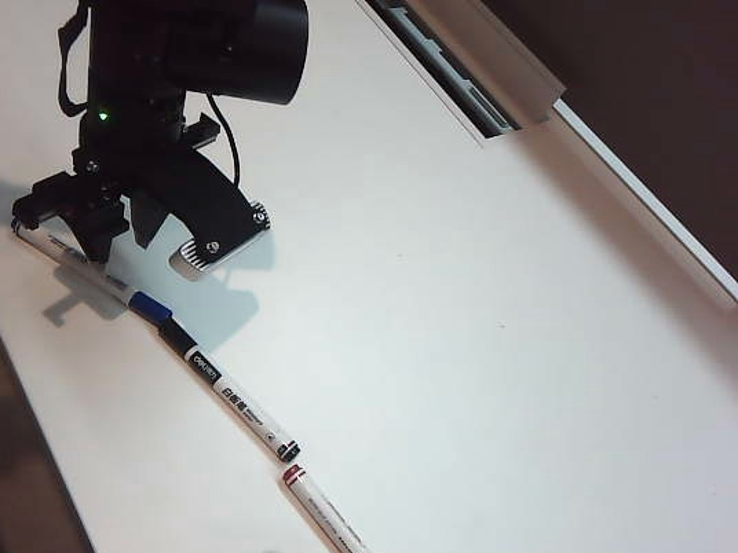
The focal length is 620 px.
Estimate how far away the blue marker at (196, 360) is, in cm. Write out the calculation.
Actual size: about 26.7 cm
Opposite edges: (48, 234), (300, 448)
Size in the image = sqrt((300 - 48)^2 + (448 - 234)^2) = 331 px
Depth = focal length * actual size / size in the image = 620 * 26.7 / 331 = 50.0 cm
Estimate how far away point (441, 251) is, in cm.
62.5
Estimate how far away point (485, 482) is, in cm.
50.1
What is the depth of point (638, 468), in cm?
54.8
